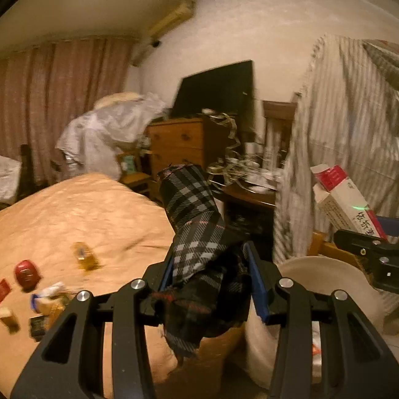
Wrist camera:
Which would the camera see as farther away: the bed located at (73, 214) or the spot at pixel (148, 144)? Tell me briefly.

The spot at pixel (148, 144).

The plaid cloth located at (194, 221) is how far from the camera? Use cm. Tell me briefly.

10.6 cm, roughly.

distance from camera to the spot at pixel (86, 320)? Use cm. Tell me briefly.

Maybe 5.0 cm.

